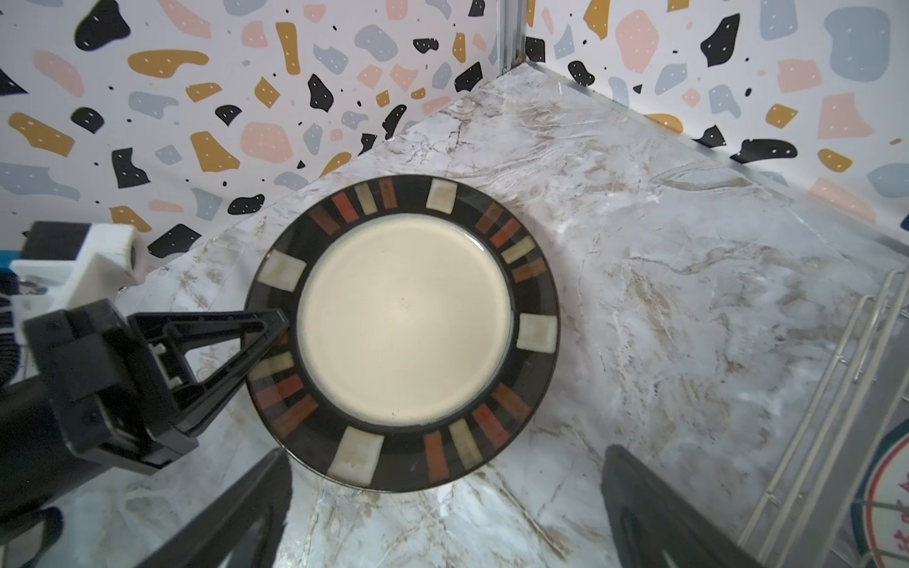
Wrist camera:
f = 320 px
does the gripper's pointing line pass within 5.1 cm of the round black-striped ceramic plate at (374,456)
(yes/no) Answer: No
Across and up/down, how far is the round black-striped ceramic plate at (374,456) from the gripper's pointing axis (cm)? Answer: Left: 4.5 cm / down: 8.5 cm
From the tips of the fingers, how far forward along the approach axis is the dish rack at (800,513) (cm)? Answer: About 5.4 cm
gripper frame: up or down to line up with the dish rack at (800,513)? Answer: Down
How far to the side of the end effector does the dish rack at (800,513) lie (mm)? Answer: Right: 215 mm
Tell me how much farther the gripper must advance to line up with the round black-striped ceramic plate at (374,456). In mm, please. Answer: About 65 mm
